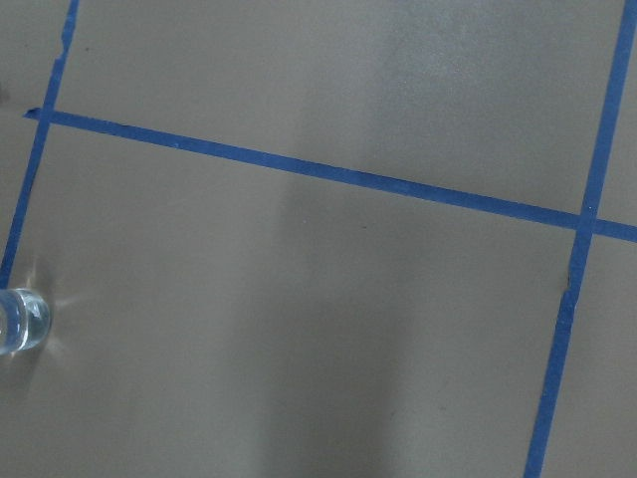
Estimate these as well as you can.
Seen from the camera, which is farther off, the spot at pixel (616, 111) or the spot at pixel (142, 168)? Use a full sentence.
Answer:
Between the spot at pixel (142, 168) and the spot at pixel (616, 111), the one that lies farther from the camera is the spot at pixel (142, 168).
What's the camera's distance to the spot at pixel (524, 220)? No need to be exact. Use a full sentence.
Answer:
The range from the camera to the spot at pixel (524, 220) is 30 centimetres.
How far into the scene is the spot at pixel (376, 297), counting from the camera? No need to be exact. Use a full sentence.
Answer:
The spot at pixel (376, 297) has a depth from the camera of 32 centimetres.
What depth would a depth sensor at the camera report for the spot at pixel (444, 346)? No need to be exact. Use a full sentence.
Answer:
The spot at pixel (444, 346) is at a depth of 31 centimetres.
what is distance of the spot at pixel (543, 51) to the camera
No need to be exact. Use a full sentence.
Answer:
The distance from the camera to the spot at pixel (543, 51) is 31 centimetres.
